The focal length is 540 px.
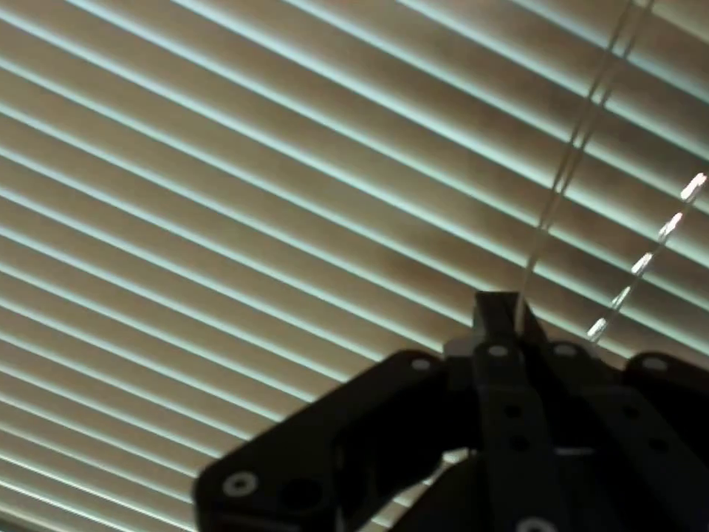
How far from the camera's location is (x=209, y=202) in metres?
0.254

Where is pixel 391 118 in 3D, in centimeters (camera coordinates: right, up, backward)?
(1.6, 6.2, -22.9)

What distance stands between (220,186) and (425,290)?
0.105 meters

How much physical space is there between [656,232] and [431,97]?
4.54 inches

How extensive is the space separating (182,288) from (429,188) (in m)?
0.129

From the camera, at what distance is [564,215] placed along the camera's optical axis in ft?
0.763

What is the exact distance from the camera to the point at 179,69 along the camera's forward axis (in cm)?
23.6

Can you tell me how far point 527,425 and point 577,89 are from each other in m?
0.170

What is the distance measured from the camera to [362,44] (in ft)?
0.726

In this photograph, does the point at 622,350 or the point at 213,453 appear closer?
the point at 622,350

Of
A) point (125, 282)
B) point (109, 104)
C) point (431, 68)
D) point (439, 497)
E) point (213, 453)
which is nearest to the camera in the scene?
point (439, 497)

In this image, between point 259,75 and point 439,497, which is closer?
point 439,497

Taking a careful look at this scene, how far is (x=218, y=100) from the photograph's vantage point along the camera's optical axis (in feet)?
0.780

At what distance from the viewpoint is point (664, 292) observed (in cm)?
23.9

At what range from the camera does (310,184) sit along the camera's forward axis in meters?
0.244

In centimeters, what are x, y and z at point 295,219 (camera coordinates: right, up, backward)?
(-2.7, 2.1, -25.1)

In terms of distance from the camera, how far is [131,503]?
0.327 meters
